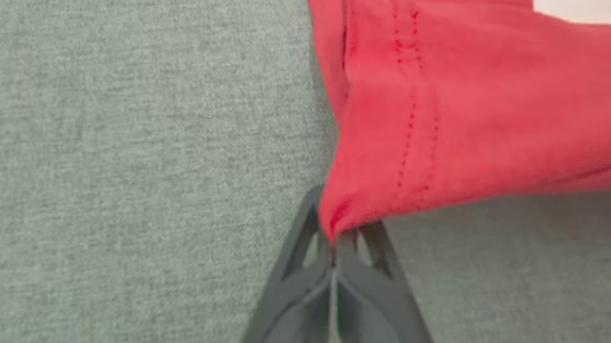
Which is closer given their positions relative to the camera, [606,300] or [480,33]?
[606,300]

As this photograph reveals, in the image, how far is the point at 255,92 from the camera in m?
0.16

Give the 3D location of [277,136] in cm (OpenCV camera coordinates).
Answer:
(-0.8, -1.0, 15.0)

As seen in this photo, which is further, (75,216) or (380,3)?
(380,3)

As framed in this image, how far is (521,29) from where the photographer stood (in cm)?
17.8

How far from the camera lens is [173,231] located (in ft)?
0.44

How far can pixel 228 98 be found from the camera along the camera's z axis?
15.7 cm

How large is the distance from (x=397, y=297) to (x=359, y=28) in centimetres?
11.1

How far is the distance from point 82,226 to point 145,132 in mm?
32

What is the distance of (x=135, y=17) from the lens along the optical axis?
17.6 centimetres

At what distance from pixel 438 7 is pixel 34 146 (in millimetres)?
135

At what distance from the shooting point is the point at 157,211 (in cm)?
13.7

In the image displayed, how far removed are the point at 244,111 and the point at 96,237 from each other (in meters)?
0.05

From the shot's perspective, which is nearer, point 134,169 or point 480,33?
point 134,169

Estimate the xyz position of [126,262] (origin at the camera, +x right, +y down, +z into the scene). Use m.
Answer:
(-0.044, 0.023, 0.129)

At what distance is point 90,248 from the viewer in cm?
13.0

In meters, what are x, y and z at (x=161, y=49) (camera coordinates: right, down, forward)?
(-0.046, -0.039, 0.168)

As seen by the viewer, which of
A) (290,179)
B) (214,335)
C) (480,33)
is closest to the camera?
(214,335)

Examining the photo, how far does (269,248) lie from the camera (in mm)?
132

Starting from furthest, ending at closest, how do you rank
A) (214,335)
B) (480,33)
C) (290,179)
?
(480,33), (290,179), (214,335)

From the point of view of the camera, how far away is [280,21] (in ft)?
0.58

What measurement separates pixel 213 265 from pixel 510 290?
7.6 cm

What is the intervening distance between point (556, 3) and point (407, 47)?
66 millimetres
